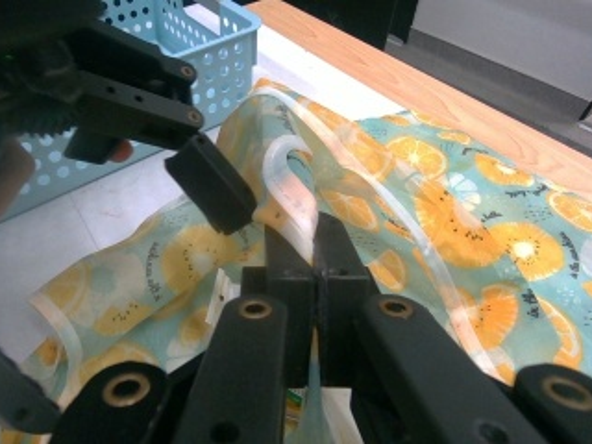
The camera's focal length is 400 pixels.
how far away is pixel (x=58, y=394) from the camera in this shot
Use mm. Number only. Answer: 203
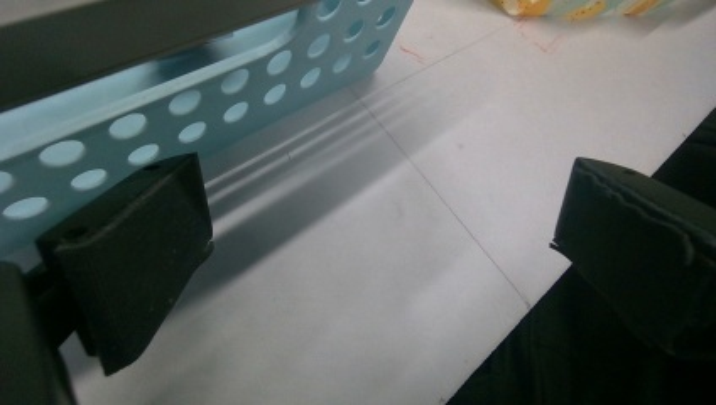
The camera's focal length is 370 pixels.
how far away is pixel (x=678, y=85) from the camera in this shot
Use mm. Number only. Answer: 225
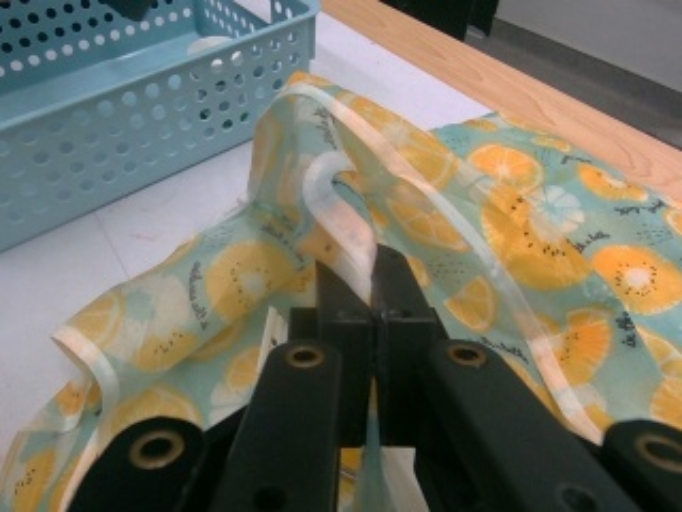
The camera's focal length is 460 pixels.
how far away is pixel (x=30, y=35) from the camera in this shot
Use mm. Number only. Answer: 379
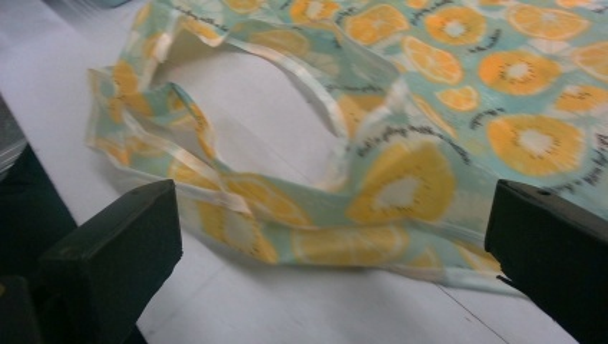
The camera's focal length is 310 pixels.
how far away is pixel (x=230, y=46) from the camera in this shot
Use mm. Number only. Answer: 253
